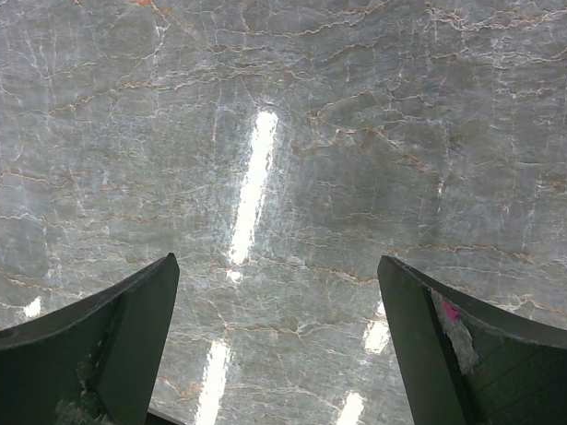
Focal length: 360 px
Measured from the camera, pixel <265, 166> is 0.223 meters away.
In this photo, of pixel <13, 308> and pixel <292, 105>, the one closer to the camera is pixel <292, 105>.
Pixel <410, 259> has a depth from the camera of 0.212 meters.
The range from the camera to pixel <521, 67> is 0.178 meters.
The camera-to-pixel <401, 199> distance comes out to 0.206 meters.
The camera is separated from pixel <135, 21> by 0.225 meters.
